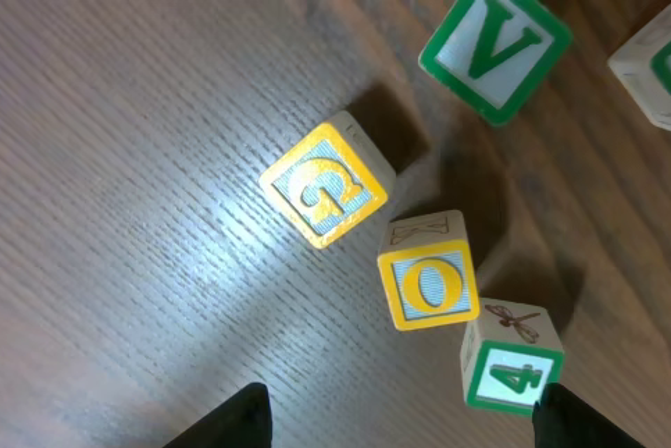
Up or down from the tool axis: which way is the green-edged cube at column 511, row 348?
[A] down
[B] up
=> [A] down
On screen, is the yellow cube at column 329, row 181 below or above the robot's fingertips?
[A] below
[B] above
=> [B] above
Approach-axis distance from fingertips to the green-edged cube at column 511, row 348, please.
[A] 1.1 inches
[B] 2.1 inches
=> [B] 2.1 inches
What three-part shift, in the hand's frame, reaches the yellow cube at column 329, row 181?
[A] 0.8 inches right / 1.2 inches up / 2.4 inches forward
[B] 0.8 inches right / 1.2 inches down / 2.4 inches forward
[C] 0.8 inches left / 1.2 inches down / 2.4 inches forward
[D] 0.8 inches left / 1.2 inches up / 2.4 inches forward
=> [D] 0.8 inches left / 1.2 inches up / 2.4 inches forward
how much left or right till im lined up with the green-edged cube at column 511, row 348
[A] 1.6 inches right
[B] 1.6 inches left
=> [A] 1.6 inches right
